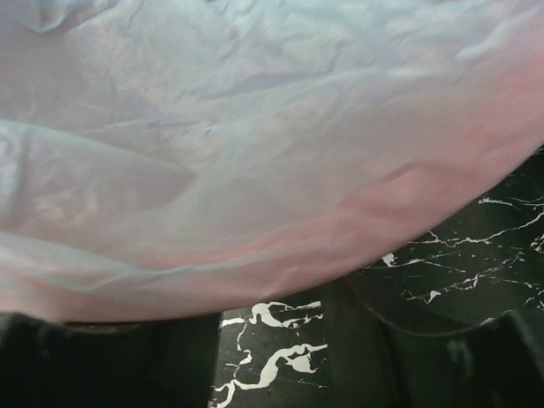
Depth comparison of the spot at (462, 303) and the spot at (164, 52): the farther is the spot at (462, 303).
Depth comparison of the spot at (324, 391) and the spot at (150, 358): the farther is the spot at (324, 391).
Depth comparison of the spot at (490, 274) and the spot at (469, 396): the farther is the spot at (490, 274).
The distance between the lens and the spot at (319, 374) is 270 mm.
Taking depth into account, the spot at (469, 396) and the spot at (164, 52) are 214 mm apart.
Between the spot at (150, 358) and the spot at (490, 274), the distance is 295 mm.
